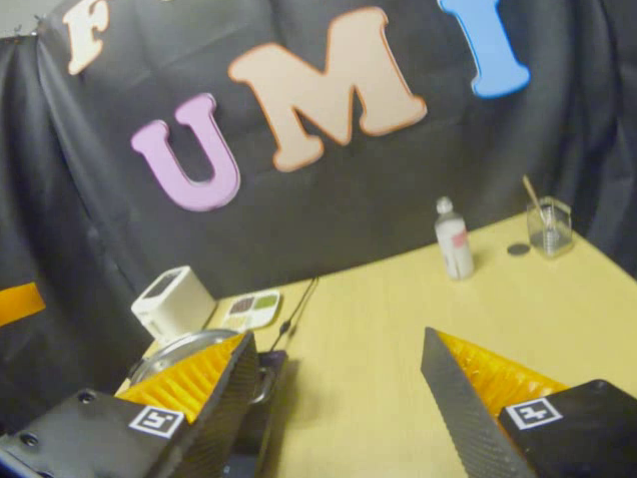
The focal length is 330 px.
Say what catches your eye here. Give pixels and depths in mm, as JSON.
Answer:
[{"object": "cooktop", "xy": [254, 428], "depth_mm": 364}]

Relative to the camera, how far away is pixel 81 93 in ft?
2.18

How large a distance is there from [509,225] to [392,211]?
12.18 inches

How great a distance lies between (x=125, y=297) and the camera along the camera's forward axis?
2.849 feet

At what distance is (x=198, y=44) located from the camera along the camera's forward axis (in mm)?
587

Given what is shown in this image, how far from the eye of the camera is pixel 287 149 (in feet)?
2.26

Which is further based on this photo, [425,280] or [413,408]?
[425,280]

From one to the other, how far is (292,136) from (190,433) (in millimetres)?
680

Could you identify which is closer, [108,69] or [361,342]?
[361,342]

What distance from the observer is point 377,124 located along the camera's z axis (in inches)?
25.15

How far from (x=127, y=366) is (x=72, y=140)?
0.80 m

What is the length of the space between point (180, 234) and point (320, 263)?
39.2cm

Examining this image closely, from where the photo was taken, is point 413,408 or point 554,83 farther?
point 554,83

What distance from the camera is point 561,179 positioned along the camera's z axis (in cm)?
64.2

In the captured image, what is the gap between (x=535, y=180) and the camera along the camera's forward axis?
65.3 centimetres

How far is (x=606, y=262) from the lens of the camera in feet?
1.42

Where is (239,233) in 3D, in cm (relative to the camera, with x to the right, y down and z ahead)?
(-20.2, -1.2, 80.5)

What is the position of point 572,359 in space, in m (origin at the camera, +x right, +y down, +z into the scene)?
(0.354, 0.211, 0.320)
